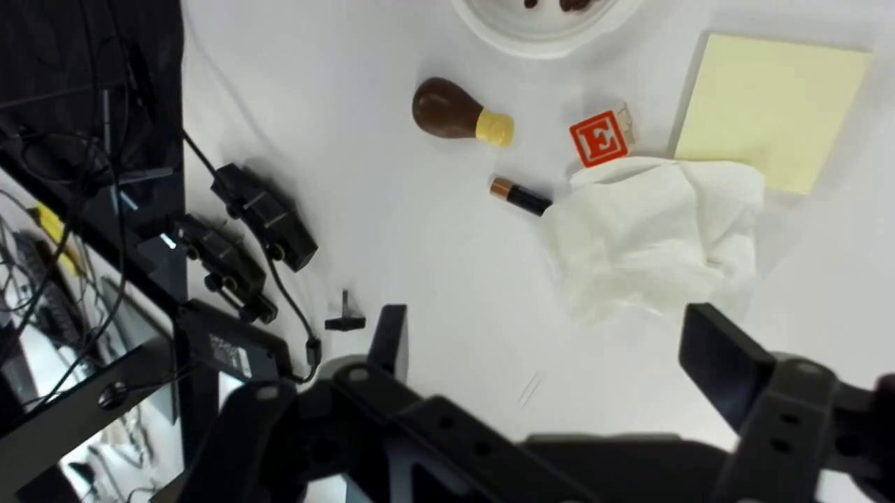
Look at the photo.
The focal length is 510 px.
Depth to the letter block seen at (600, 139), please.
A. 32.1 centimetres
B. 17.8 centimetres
A

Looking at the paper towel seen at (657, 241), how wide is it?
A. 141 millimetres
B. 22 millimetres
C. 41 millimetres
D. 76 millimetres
A

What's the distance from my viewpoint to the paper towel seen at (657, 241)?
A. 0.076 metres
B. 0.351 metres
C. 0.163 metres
B

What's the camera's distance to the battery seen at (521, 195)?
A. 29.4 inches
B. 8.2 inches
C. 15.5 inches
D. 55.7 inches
C

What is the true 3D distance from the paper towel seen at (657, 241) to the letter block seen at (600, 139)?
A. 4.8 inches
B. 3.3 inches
B

